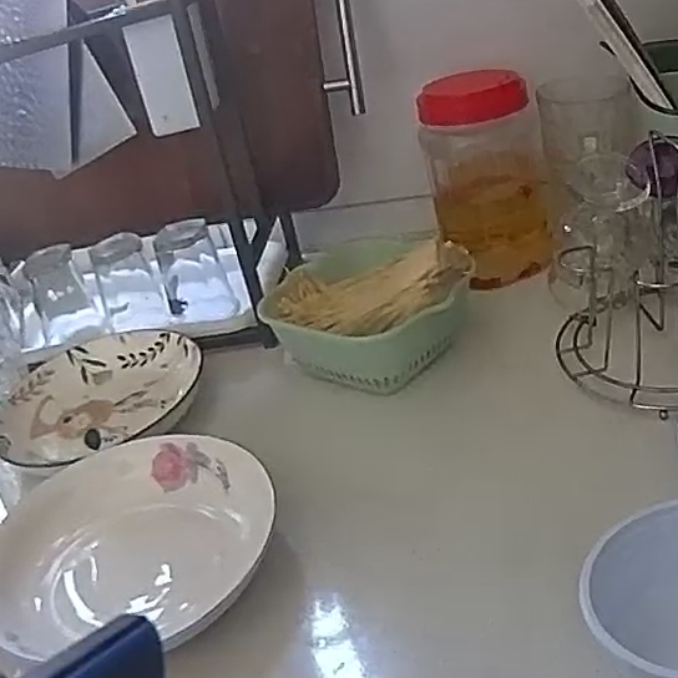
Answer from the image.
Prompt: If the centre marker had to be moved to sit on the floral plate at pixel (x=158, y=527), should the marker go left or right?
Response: left

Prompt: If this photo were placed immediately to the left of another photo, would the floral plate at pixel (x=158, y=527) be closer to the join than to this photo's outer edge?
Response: no

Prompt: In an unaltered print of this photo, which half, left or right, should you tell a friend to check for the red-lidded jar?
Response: right

